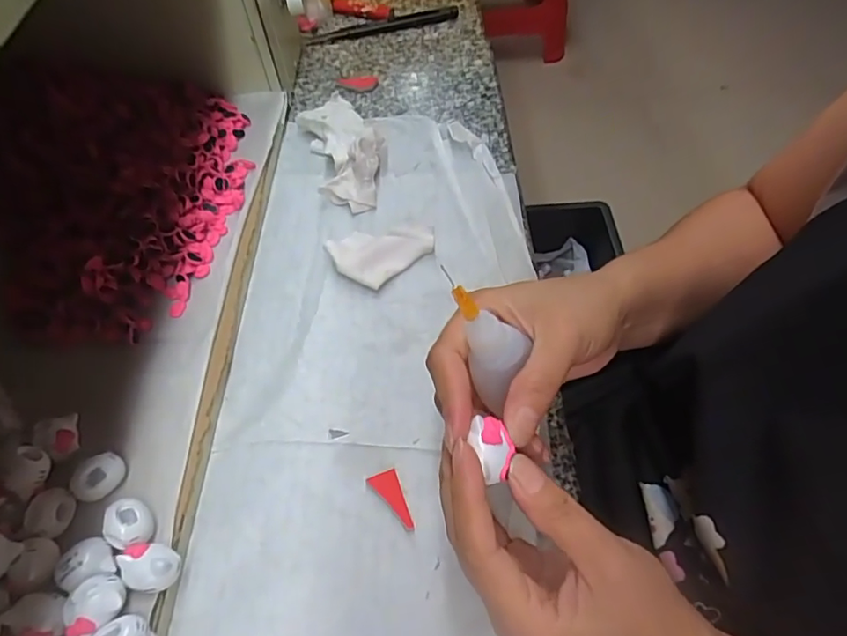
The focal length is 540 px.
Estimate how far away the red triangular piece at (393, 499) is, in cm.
29.3
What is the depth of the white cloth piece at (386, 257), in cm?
39.1
